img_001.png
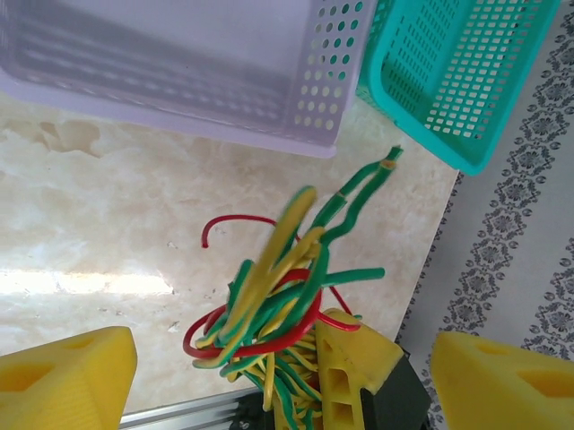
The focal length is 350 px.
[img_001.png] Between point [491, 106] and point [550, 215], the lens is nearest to point [491, 106].
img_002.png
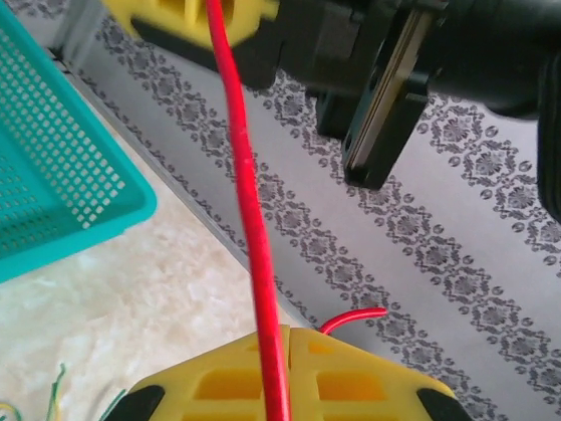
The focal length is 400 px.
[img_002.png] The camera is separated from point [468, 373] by 60.1 cm.
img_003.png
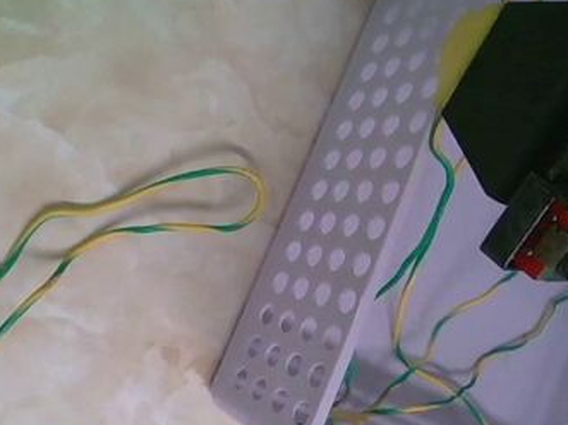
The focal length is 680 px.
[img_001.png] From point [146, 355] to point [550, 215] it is 64.2 cm.
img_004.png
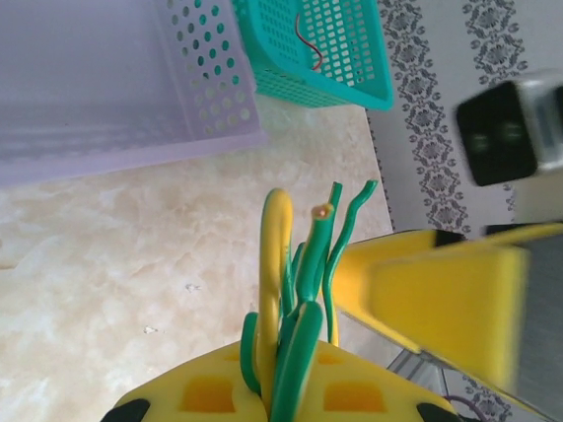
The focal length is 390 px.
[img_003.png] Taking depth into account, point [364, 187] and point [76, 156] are 11.5 cm apart.
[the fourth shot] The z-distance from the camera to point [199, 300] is 34.0 cm.
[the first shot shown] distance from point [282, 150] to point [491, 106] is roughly 32.6 cm
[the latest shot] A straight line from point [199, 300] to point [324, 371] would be 28.4 cm long.
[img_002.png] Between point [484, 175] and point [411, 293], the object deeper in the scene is point [411, 293].
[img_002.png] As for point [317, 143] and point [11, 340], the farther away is point [317, 143].
